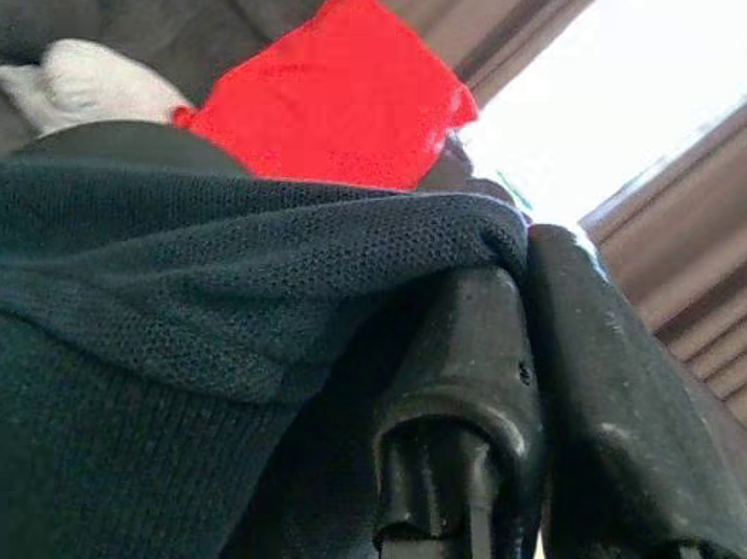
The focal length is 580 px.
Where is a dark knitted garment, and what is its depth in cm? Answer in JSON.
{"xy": [156, 317], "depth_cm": 7.7}
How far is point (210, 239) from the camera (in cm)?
8.7
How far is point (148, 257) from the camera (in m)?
0.089
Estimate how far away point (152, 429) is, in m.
0.076
